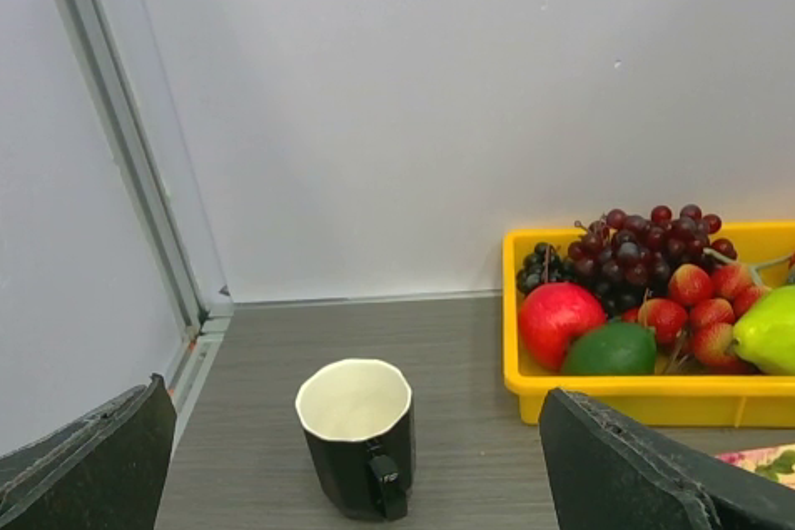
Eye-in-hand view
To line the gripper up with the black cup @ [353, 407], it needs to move 13 mm to the left.
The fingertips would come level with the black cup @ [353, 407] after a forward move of 196 mm.
